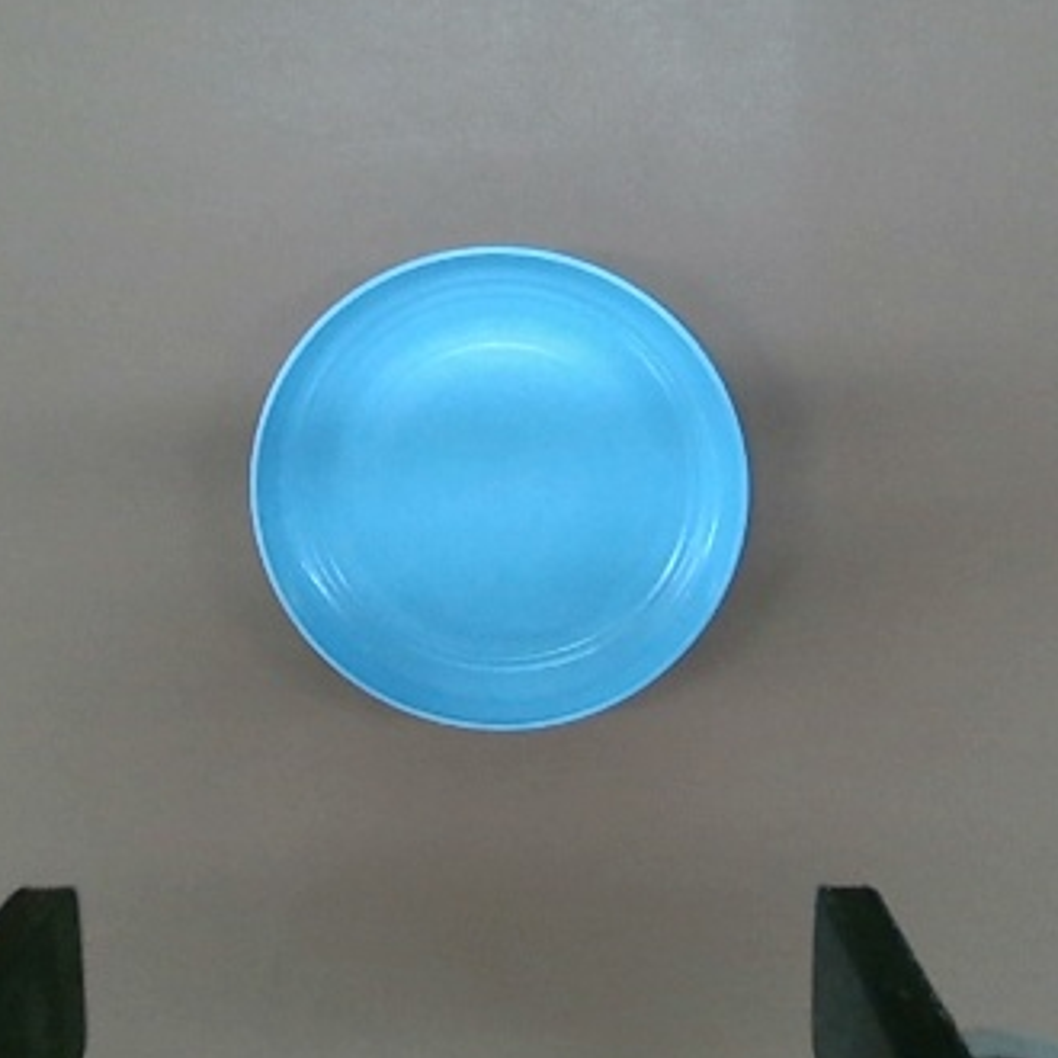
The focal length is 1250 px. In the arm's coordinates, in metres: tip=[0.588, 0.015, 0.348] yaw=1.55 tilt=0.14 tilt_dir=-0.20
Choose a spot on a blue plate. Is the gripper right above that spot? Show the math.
Blue plate: pixel (501, 463)
Spot straight below the gripper: (526, 397)
Offset right in the picture ≈ -0.010 m
Offset up in the picture ≈ -0.027 m
Picture right, in the arm's axes = (cos(yaw), sin(yaw)) = (cos(1.55), sin(1.55)) = (0.021, 1.000)
Picture up, in the arm's axes = (-sin(yaw), cos(yaw)) = (-1.000, 0.021)
Move = offset right * picture right + offset up * picture up = -0.010 * (0.021, 1.000) + (-0.027) * (-1.000, 0.021) = (0.027, -0.011) m
New position = tip + move = (0.588, 0.015) + (0.027, -0.011) = (0.615, 0.004) m
Length of the move = sqrt(0.027^2 + (-0.011)^2) = 0.029 m
Lined up (within 0.02 m)? 0.029 >= 0.02, so no
